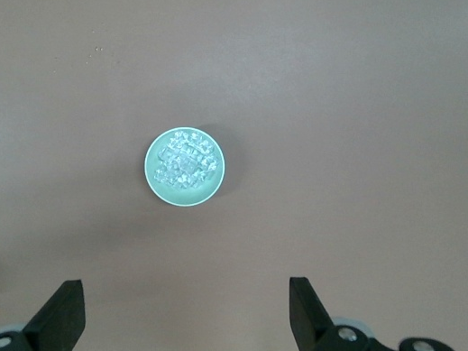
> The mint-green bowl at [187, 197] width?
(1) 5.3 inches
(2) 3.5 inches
1
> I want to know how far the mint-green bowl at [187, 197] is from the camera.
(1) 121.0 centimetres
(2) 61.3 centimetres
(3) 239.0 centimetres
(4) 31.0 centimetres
2
